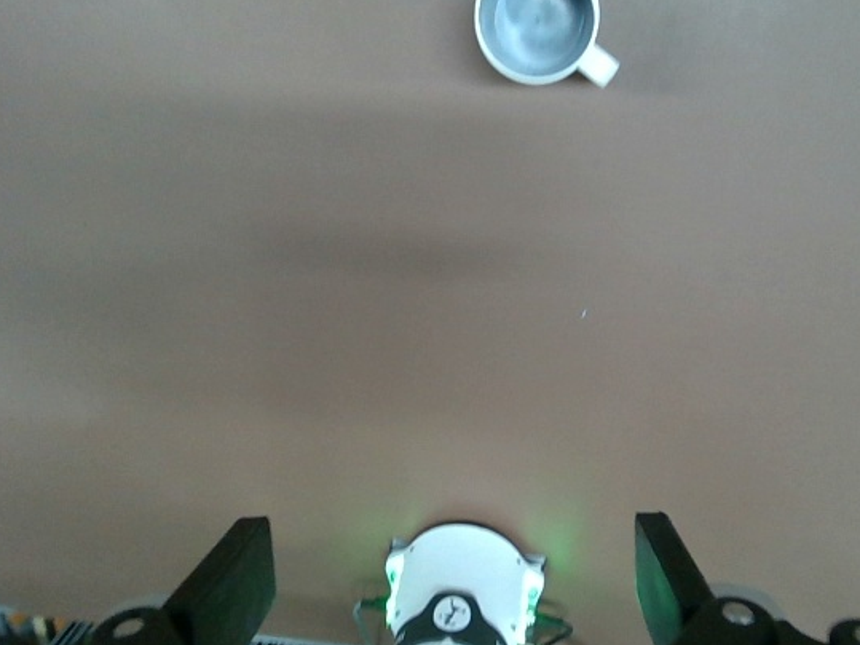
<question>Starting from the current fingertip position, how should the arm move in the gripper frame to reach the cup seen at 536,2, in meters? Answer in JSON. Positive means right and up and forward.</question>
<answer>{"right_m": 0.05, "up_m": 0.25, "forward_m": 0.35}</answer>
